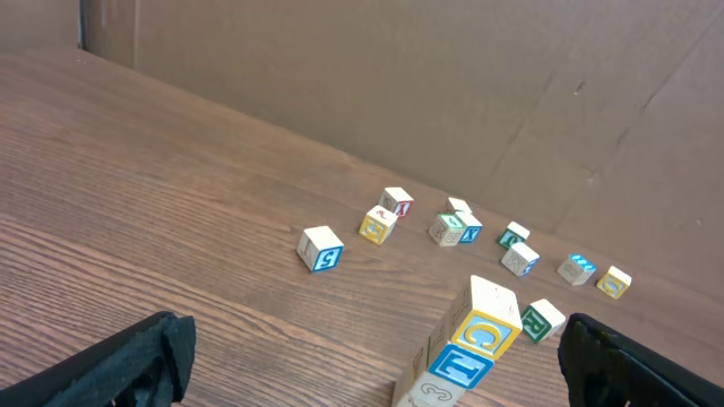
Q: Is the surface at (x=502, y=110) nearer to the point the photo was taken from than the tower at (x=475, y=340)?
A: nope
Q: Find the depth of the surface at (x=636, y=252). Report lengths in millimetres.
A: 639 millimetres
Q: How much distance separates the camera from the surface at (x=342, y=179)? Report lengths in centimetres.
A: 53.9 centimetres
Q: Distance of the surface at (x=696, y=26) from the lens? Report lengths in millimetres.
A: 478 millimetres
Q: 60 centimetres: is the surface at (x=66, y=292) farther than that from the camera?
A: nope
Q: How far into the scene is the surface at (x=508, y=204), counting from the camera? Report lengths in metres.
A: 0.637 metres
